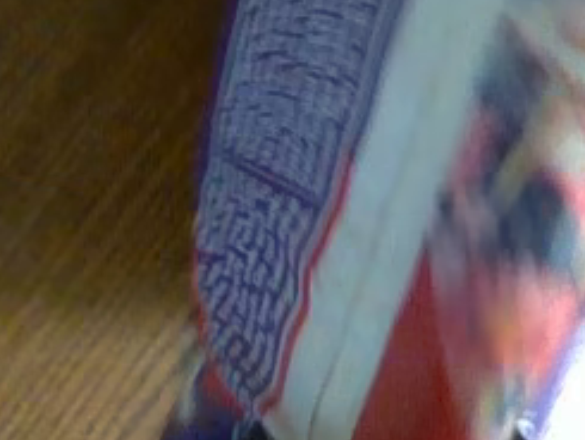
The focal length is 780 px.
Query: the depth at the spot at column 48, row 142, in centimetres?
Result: About 18.4 centimetres
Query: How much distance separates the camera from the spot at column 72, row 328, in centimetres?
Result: About 19.0 centimetres
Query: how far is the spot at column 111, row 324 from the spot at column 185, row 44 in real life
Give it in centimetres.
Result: About 6.9 centimetres
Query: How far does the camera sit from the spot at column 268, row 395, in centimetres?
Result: About 8.3 centimetres
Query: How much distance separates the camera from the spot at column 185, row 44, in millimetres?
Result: About 192 millimetres
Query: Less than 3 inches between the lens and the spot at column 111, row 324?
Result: No
